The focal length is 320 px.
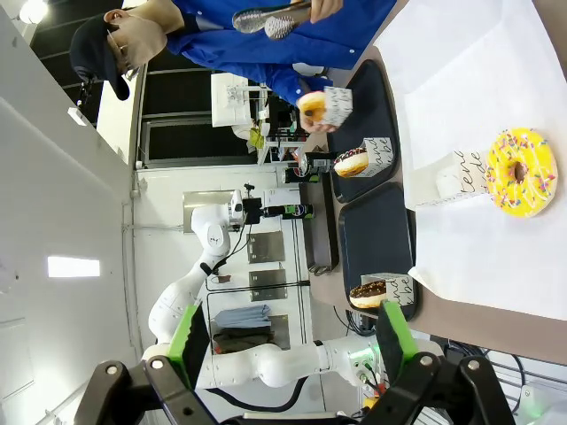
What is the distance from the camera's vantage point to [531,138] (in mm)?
237

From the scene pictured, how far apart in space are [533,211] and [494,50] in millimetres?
204

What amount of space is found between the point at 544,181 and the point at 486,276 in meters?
0.154

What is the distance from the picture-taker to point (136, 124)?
3.540m

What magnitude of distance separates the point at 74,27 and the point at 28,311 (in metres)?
3.439

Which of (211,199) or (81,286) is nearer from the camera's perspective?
(81,286)

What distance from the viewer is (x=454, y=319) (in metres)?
0.424

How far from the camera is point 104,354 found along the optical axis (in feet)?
8.363

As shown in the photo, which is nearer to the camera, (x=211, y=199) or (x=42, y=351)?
(x=42, y=351)

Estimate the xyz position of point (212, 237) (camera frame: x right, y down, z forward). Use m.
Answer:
(-0.227, 0.060, 0.996)

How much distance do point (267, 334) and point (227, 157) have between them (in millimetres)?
2160

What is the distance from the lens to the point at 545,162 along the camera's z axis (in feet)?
0.739

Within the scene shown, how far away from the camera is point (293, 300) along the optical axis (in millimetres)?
3568

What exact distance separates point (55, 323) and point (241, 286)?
2.014 meters

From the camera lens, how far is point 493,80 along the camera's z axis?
0.305m

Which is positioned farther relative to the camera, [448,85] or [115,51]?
[115,51]

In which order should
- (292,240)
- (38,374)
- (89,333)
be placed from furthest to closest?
(292,240)
(89,333)
(38,374)

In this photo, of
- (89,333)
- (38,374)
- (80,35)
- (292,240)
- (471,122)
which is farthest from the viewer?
(292,240)

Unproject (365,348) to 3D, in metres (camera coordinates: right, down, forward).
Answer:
(0.276, 0.440, 1.004)

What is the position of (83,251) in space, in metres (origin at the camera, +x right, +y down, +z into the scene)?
(-1.811, 0.291, 2.499)

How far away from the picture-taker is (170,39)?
0.623 m

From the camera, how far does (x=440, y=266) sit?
1.359 feet

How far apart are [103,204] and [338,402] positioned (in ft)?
10.359
